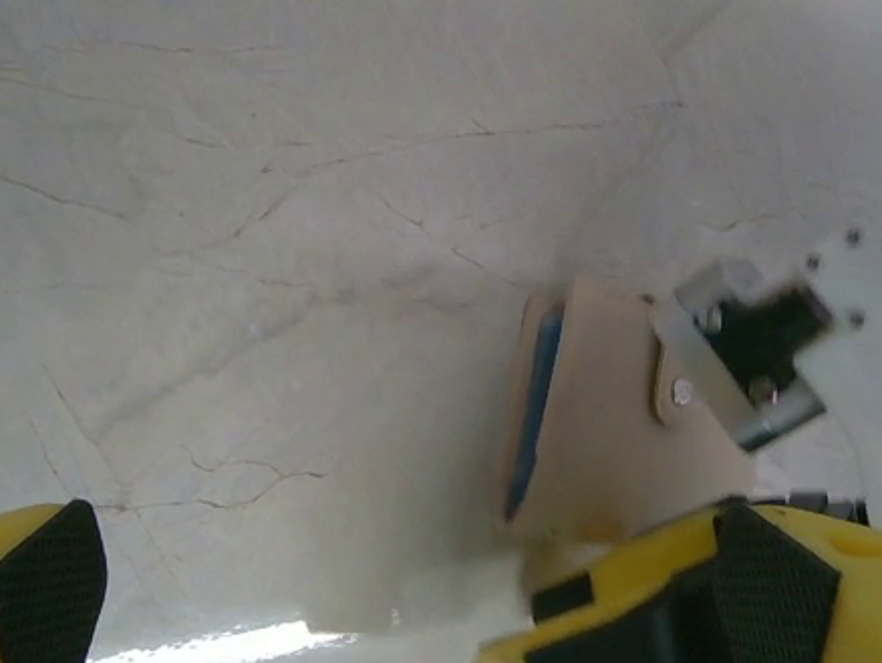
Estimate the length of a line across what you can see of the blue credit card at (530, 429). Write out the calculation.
True size ~ 6.5 cm
Opposite edges: (516, 512), (553, 307)
Apparent size = sqrt((553 - 516)**2 + (512 - 307)**2) = 208 px
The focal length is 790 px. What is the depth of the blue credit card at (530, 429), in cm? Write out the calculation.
Distance from the camera = focal length * true size / apparent size = 790 * 6.5 / 208 = 24.7 cm
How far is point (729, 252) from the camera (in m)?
0.312
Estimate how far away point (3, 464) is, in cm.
17.0
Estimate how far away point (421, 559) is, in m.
0.226
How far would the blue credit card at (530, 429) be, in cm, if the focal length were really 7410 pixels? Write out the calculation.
Distance from the camera = focal length * true size / apparent size = 7410 * 6.5 / 208 = 231.6 cm
